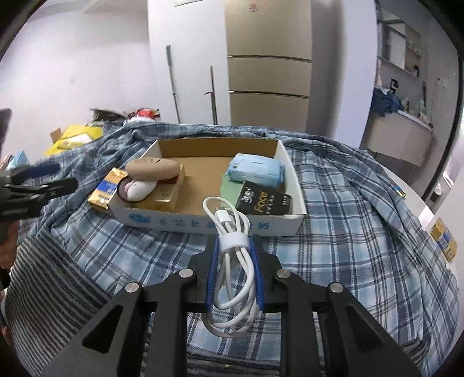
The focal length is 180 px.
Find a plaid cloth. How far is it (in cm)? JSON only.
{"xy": [342, 232], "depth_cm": 20.2}
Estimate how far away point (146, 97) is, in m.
2.803
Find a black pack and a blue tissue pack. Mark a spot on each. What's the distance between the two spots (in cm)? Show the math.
Black pack: at (264, 200), depth ≈ 20.9 cm
Blue tissue pack: at (255, 171), depth ≈ 25.8 cm
Difference across the image ≈ 4.1 cm
Depth difference = 25.8 - 20.9 = 4.9 cm
Distance = √(difference across the image² + depth difference²) = √(4.1² + 4.9²) = 6.4 cm
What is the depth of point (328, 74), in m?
1.103
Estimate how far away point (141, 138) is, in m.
0.394
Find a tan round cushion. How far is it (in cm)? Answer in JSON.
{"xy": [152, 169], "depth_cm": 21.3}
